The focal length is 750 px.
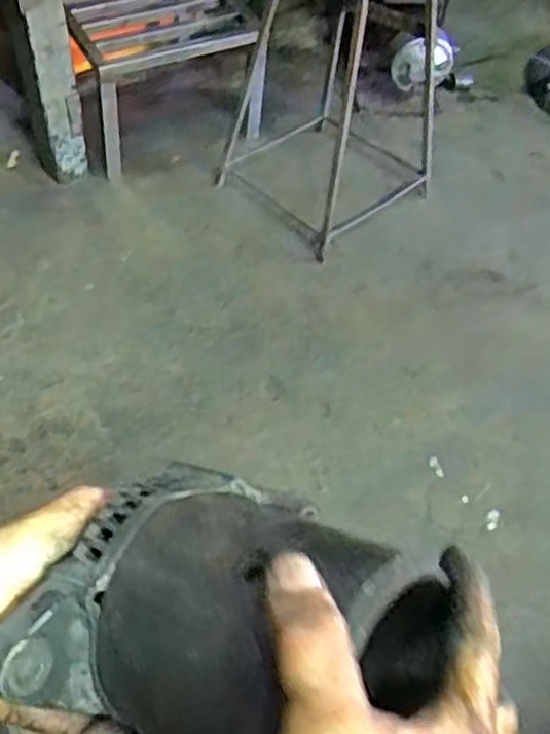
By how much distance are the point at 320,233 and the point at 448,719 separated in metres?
0.989

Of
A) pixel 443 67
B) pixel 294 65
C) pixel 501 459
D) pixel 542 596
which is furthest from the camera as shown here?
pixel 294 65

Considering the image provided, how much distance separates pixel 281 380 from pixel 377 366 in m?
0.139

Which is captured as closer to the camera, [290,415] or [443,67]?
[290,415]

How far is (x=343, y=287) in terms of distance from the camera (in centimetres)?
115.0

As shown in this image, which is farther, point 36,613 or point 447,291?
point 447,291

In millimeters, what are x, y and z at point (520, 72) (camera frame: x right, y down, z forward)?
(487, -591, 1543)

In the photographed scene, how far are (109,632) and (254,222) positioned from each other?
3.180 feet

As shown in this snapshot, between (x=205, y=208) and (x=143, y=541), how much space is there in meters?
0.975

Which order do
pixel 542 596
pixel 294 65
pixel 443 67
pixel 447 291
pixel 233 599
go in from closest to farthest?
pixel 233 599 < pixel 542 596 < pixel 447 291 < pixel 443 67 < pixel 294 65

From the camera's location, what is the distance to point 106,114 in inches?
45.68

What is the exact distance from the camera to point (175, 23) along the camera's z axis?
49.83 inches

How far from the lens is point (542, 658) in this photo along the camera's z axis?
33.55 inches

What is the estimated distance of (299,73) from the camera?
1.601 m

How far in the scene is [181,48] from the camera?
3.948 feet

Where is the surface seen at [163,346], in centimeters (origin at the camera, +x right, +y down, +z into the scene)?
(-15.5, -2.9, 103.7)

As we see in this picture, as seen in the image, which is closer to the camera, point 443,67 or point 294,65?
point 443,67

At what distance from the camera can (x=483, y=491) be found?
978mm

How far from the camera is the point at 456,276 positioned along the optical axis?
120.6 centimetres

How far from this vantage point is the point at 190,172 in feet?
4.285

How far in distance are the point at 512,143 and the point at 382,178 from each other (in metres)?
0.286

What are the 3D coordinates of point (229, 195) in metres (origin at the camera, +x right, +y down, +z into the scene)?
(-0.078, -0.291, 1.264)

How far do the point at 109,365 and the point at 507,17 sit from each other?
4.430ft
